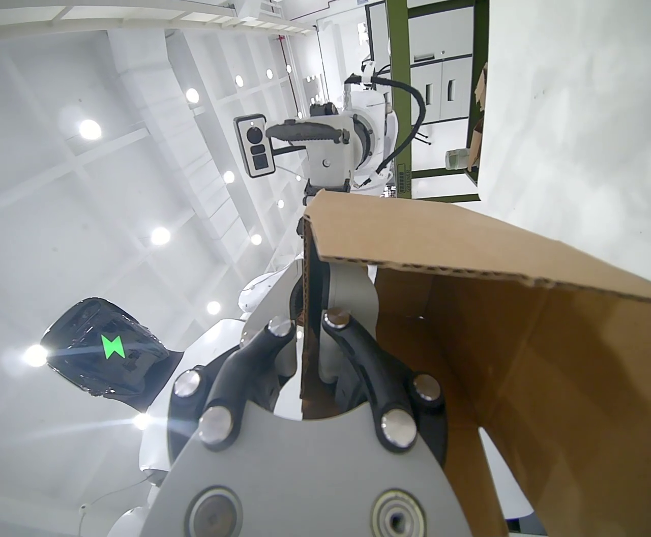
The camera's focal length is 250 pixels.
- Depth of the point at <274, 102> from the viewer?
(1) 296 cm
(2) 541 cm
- 2
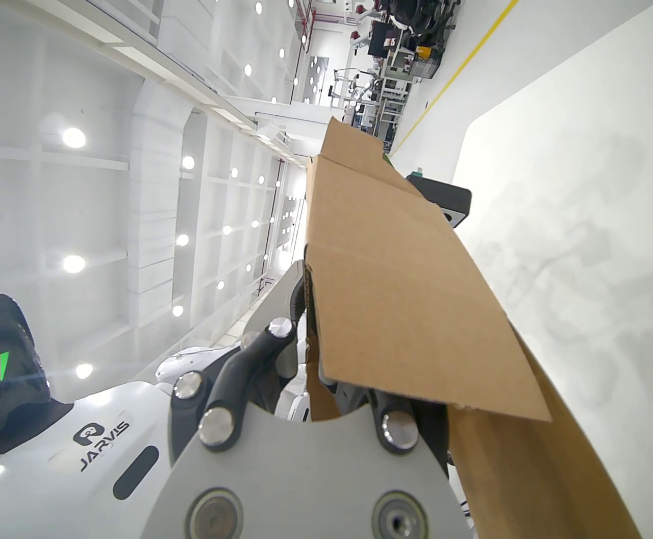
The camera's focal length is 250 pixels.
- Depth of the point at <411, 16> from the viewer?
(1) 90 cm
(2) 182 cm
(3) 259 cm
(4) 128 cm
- 3
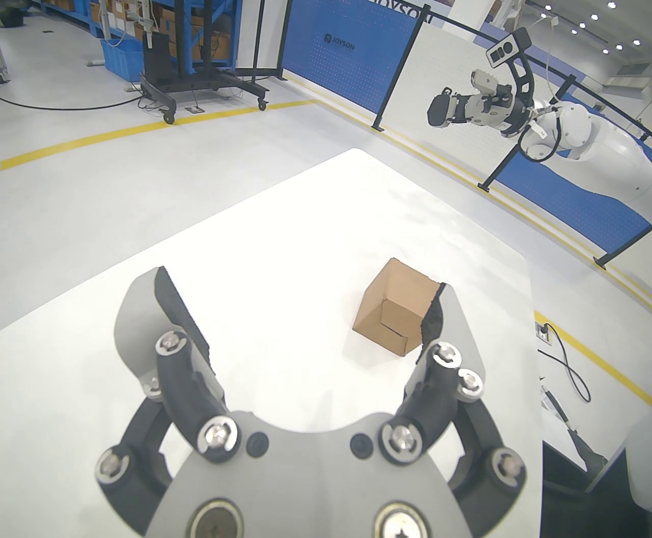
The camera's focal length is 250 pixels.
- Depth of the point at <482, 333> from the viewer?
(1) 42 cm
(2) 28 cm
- 1
